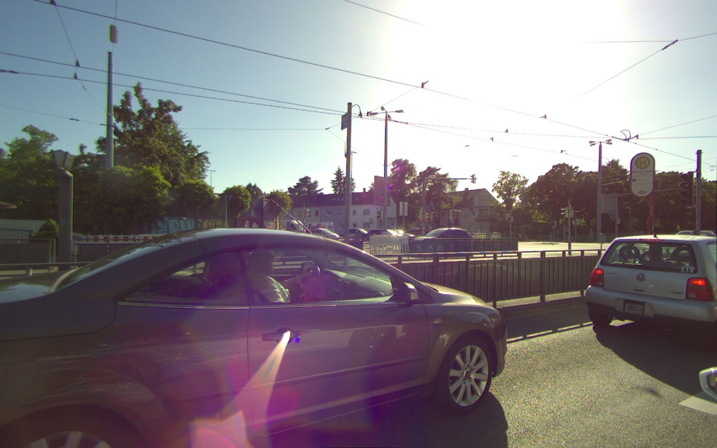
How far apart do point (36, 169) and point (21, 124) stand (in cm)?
515

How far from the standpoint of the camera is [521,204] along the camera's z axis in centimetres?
6675

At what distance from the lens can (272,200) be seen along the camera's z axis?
2953cm

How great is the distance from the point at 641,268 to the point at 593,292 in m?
0.72

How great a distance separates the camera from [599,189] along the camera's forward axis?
5917 cm

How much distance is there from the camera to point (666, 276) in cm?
498

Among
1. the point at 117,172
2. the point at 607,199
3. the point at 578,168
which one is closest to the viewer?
the point at 117,172

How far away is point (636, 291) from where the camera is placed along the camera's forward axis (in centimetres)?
521

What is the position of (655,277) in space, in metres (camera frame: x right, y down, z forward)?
(4.04, 0.67, 5.06)

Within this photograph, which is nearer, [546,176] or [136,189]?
[136,189]

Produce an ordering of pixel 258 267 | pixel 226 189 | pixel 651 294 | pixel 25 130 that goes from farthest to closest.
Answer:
1. pixel 25 130
2. pixel 226 189
3. pixel 651 294
4. pixel 258 267

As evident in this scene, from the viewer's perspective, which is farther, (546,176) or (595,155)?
(546,176)

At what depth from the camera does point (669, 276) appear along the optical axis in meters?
4.94

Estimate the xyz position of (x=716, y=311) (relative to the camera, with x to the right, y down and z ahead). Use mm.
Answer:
(4561, 1041, 4724)

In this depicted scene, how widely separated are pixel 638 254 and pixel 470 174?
32505 millimetres

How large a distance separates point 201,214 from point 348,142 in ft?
66.3

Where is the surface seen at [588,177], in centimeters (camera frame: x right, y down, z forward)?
(3841, -794, 6215)

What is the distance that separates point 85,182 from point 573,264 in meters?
25.6

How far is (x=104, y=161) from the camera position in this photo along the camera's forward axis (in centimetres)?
1953

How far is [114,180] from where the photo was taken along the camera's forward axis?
19349 mm

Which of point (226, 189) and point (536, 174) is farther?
point (536, 174)

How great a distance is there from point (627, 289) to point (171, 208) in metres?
22.3

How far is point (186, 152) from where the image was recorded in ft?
160
